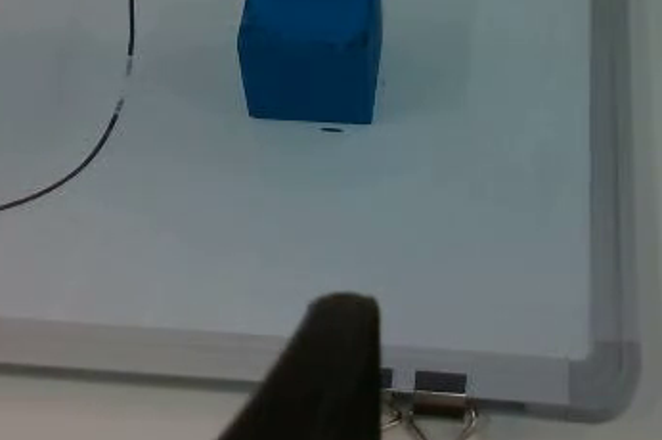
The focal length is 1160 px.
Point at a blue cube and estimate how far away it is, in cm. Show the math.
Position in the image: (312, 35)
Endpoints: (238, 33), (381, 40)
Size in pixels = sqrt((381 - 238)^2 + (40 - 33)^2) = 143 px
True size ≈ 5.4 cm
Depth = focal length * true size / size in pixels = 1160 * 5.4 / 143 = 43.8 cm
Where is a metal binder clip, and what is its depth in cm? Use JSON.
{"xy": [433, 412], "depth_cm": 39.4}
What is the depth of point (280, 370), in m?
0.099
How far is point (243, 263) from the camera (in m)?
0.428
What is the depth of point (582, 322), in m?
0.410
